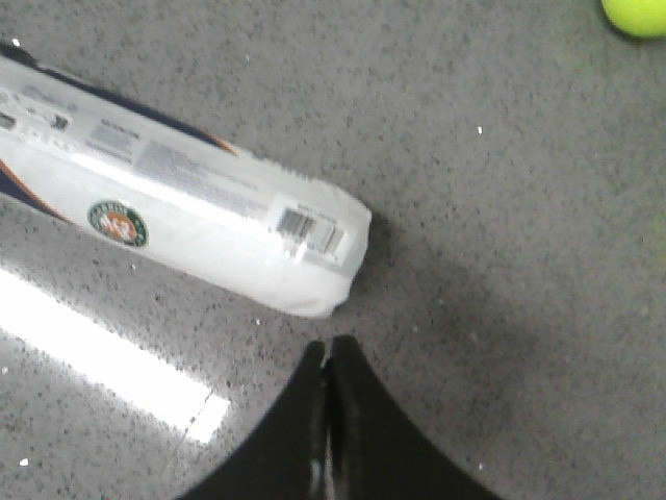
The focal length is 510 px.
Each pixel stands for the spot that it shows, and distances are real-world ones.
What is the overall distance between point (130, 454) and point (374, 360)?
147mm

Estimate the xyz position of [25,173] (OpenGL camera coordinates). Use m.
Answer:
(-0.140, 0.030, -0.238)

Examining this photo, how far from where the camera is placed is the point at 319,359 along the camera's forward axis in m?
0.101

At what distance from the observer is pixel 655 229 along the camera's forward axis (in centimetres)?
35.1

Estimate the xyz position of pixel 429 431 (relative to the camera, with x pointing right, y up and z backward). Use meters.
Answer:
(0.060, -0.117, -0.311)

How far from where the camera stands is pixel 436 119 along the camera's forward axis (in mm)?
342

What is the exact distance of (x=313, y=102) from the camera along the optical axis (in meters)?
0.333

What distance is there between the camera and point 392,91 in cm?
34.1

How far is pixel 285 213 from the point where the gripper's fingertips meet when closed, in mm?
139

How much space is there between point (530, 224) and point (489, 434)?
136mm

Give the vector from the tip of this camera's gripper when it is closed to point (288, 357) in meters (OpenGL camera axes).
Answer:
(-0.027, -0.040, -0.190)

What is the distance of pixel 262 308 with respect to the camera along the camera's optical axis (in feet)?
1.013

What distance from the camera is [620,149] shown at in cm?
35.7

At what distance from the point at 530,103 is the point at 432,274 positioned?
13.8 cm

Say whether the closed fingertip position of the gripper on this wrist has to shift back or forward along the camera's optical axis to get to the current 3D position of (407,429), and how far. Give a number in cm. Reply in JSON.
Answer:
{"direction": "back", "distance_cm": 3.9}

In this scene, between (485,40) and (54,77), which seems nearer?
(54,77)

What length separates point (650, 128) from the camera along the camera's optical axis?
363 mm

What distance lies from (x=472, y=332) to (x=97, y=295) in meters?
0.227

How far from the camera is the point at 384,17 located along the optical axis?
1.145 ft

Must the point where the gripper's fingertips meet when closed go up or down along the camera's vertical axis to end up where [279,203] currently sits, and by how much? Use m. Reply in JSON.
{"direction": "up", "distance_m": 0.048}

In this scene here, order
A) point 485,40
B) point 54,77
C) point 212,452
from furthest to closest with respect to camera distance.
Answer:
point 485,40 → point 212,452 → point 54,77

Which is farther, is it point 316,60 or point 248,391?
point 316,60

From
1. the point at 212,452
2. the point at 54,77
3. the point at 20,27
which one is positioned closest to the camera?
the point at 54,77

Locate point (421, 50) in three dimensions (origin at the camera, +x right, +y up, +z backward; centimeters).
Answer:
(6.2, 12.7, -34.9)

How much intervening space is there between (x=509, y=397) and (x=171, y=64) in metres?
0.296

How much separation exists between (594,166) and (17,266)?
36.9 cm

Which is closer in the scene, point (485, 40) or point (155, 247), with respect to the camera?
point (155, 247)
